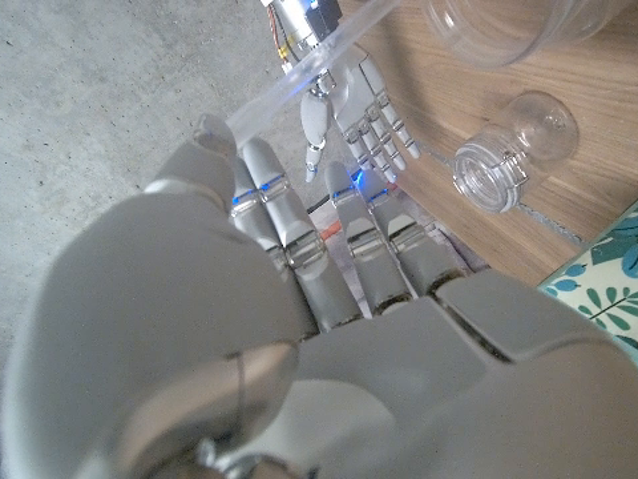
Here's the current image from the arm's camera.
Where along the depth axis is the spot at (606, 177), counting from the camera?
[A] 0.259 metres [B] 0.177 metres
A
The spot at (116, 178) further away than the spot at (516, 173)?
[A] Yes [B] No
A
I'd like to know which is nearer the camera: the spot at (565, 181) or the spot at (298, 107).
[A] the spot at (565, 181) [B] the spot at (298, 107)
A
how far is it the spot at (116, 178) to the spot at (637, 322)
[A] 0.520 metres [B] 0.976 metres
B
